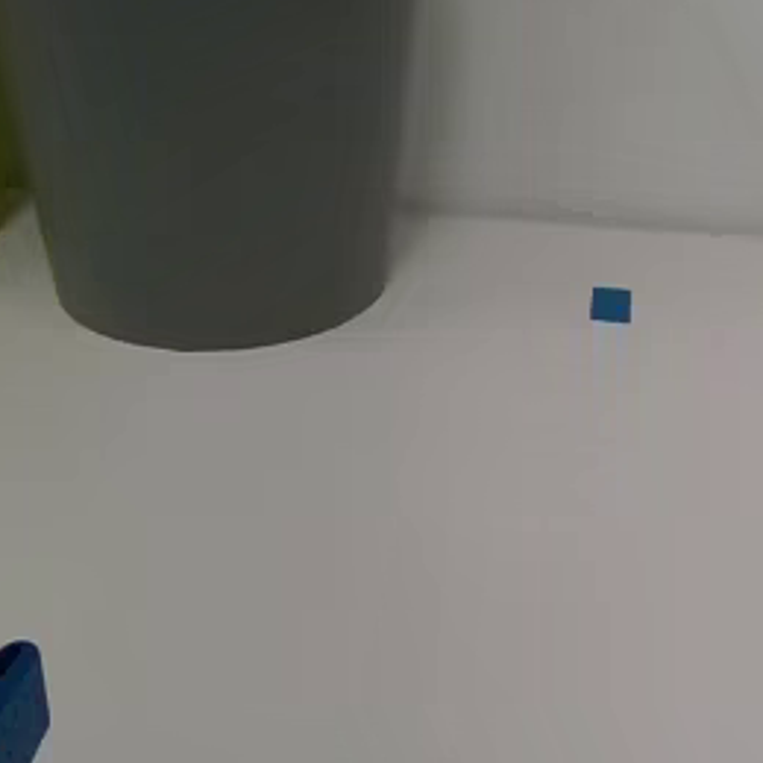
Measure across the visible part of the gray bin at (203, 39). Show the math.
Real size ≈ 16.0 cm
Edges: (0, 51), (402, 65)
Apparent size = √((402 − 0)² + (65 − 51)²) = 402 px
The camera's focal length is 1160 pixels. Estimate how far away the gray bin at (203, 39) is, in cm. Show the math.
Distance from the camera = focal length × real size ÷ apparent size = 1160 × 16.0 ÷ 402 = 46.2 cm
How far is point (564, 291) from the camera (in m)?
0.565
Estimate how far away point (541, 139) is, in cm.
63.0
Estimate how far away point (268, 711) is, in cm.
30.9
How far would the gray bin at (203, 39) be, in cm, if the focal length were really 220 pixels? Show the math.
Distance from the camera = focal length × real size ÷ apparent size = 220 × 16.0 ÷ 402 = 8.8 cm
